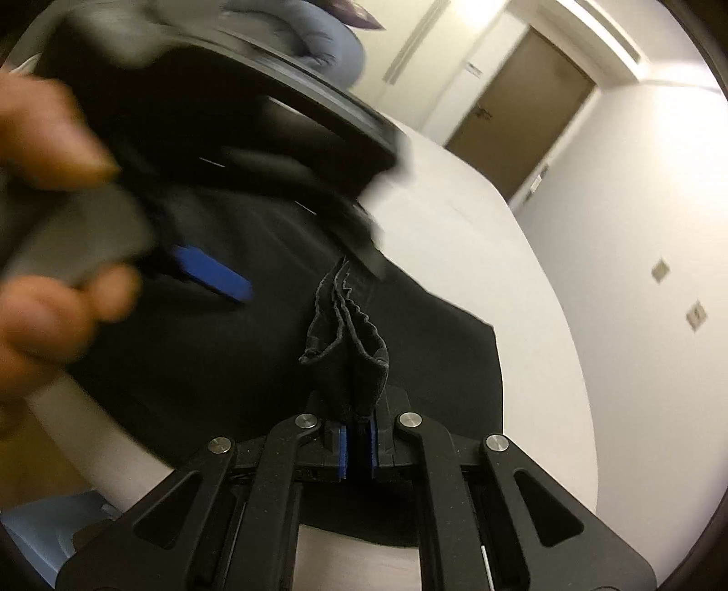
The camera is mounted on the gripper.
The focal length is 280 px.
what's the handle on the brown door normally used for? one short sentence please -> it's used to open and close the door.
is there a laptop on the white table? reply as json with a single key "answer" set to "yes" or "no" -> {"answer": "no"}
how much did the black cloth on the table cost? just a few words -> can't tell from the photo
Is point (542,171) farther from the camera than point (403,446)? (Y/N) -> Y
